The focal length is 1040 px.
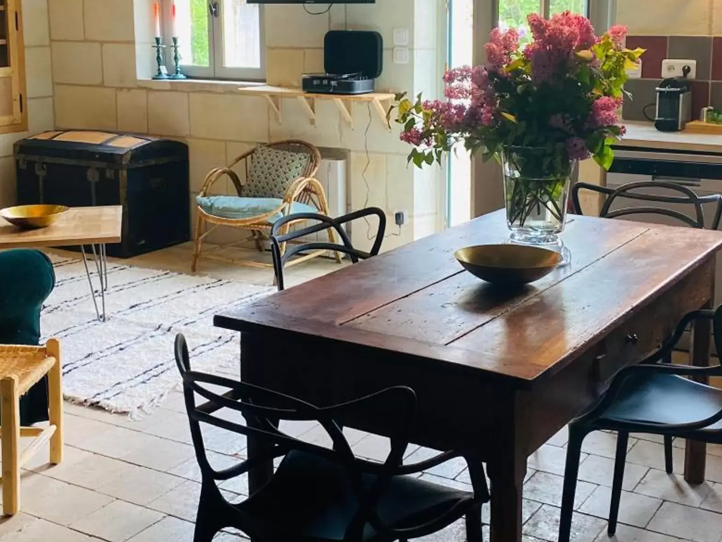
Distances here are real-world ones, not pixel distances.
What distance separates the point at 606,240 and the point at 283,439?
4.84 ft

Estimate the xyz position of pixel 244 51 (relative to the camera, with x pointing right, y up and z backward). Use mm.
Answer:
(-745, 1406, -6617)

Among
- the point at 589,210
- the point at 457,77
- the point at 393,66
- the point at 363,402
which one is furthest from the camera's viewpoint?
the point at 393,66

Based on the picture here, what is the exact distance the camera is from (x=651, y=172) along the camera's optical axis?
14.4 ft

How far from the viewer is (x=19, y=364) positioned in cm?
331

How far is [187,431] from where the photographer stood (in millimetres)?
3741

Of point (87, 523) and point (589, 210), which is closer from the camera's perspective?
point (87, 523)

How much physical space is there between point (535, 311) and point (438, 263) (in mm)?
487

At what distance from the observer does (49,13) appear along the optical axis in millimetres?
7111

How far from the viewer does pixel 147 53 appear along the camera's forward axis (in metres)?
6.85

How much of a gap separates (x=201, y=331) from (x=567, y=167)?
2426 mm

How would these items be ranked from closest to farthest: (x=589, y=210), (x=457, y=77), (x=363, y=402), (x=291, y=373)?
(x=363, y=402) → (x=291, y=373) → (x=457, y=77) → (x=589, y=210)

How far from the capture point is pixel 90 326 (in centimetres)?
492

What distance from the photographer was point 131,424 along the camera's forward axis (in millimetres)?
3811

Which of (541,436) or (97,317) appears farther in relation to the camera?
(97,317)

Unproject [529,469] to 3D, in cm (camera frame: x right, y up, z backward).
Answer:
(55, -64, -343)

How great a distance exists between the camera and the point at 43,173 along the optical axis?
263 inches

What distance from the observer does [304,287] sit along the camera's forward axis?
8.35 feet

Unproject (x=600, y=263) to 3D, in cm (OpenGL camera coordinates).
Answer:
(64, 2, -277)

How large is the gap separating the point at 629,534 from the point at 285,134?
392 cm

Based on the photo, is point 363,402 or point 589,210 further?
point 589,210

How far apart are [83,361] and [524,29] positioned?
2.37 m

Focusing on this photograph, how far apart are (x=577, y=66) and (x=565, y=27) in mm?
104
